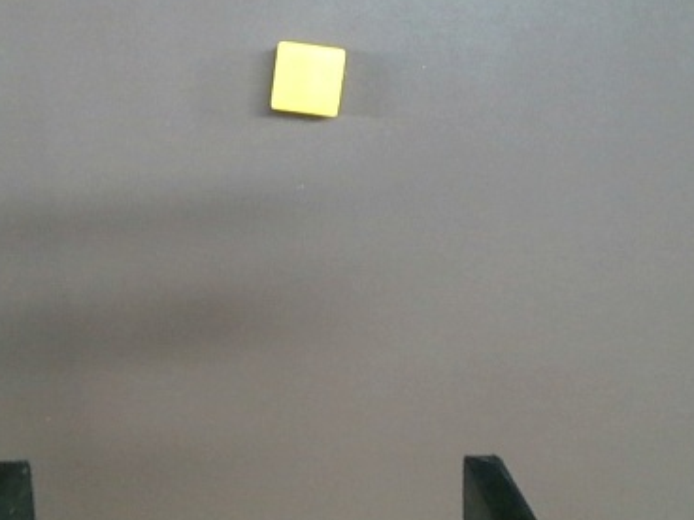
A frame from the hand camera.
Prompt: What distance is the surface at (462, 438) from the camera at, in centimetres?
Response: It's about 65.9 centimetres away.

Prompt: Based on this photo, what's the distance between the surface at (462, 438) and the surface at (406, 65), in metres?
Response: They're about 0.326 metres apart.

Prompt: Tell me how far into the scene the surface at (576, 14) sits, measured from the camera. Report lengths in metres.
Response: Roughly 0.574 metres.

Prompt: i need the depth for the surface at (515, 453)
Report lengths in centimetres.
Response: Maybe 66.4 centimetres.

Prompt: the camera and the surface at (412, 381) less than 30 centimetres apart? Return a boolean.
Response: false

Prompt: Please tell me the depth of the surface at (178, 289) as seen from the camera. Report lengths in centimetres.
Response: About 61.5 centimetres.

